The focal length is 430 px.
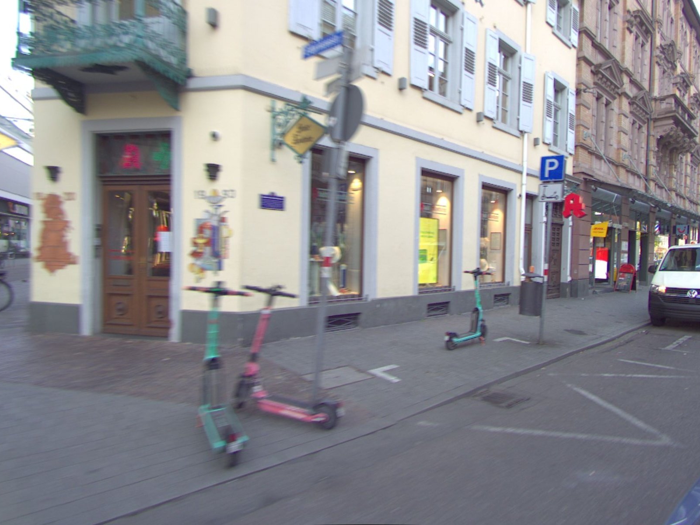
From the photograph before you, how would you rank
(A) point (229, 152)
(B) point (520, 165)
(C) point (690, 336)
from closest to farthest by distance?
(A) point (229, 152) < (C) point (690, 336) < (B) point (520, 165)

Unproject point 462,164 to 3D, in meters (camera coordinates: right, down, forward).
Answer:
(2.60, -2.17, 9.89)

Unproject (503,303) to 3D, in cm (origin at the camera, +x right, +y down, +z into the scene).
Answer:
(412, 105, 1145)

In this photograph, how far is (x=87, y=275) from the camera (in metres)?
6.96

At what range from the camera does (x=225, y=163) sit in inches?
250

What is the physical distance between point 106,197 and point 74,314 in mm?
1845

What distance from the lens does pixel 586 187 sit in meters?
14.3

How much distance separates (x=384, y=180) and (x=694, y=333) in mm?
7060

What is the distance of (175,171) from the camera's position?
652 centimetres

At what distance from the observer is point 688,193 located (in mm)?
22731

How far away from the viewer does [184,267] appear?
21.5ft

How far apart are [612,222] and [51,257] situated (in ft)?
54.9

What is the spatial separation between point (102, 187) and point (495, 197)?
9390 mm

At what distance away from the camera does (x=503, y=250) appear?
470 inches

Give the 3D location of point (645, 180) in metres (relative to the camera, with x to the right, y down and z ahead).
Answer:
(13.77, -3.67, 19.62)

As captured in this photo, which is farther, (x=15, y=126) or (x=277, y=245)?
(x=15, y=126)

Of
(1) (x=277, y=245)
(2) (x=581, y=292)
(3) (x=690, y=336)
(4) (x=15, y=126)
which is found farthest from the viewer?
(2) (x=581, y=292)

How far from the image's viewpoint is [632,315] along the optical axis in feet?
35.6

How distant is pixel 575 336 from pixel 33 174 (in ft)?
32.0

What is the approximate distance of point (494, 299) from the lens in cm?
1095

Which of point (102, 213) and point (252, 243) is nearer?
point (252, 243)

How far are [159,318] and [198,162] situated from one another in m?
2.40
